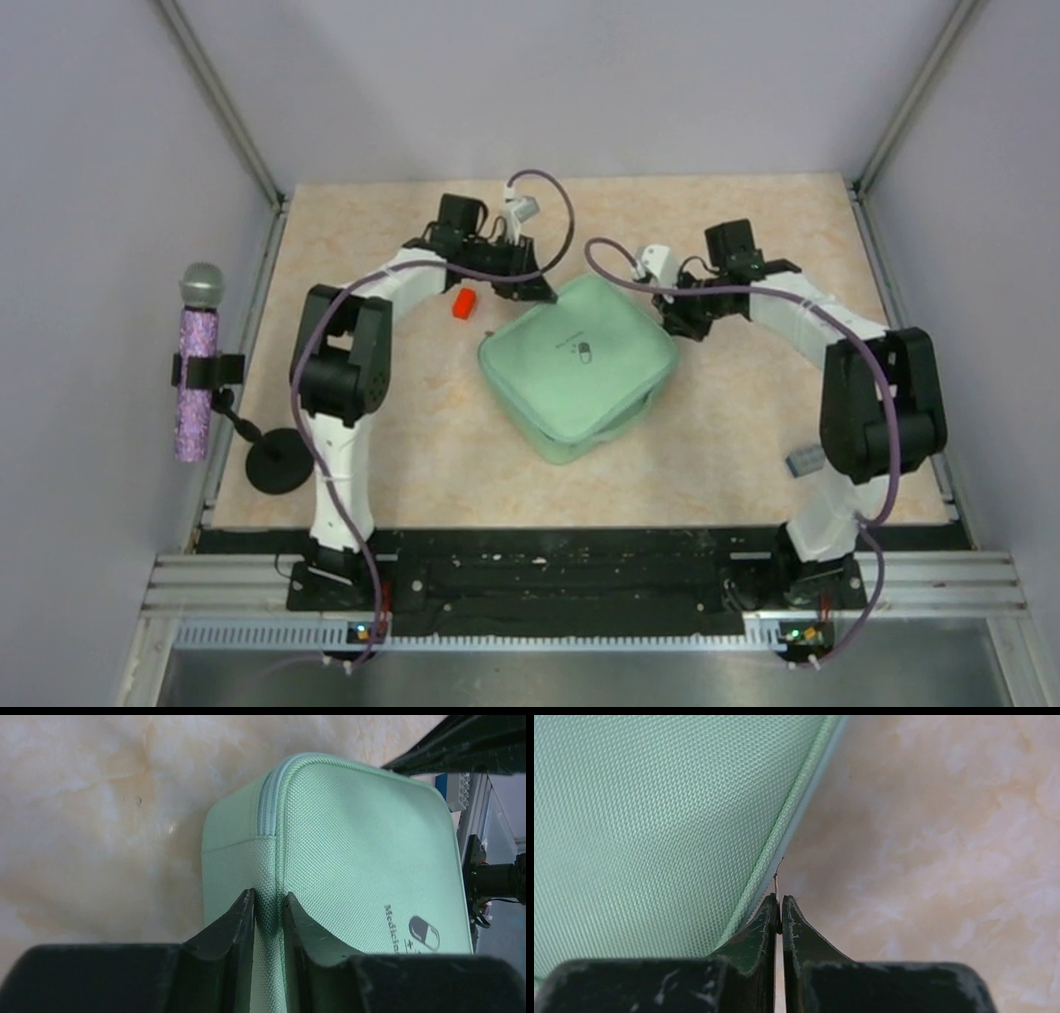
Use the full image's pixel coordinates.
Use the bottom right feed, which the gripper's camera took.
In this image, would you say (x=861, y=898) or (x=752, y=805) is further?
(x=861, y=898)

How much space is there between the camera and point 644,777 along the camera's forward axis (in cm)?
13.1

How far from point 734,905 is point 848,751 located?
0.128m

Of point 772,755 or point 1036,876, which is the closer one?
point 772,755

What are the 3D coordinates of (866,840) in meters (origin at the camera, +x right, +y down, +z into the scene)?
(0.048, -0.016, 0.208)

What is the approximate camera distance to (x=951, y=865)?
21.8cm

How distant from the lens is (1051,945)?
9.36 inches

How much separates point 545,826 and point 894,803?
0.199m

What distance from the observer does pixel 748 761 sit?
127mm

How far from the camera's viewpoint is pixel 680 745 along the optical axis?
129mm

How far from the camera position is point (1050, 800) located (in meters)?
0.216

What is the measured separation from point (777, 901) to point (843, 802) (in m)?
0.099

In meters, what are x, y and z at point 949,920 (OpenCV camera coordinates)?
(0.115, 0.043, 0.225)

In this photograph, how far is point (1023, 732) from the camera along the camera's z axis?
20.6cm

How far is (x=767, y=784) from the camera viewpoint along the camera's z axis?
0.422 ft

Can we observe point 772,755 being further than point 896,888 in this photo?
No

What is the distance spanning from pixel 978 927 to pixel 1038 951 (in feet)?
0.188

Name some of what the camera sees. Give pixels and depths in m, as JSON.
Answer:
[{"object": "pouch", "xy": [635, 799], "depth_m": 0.132}]
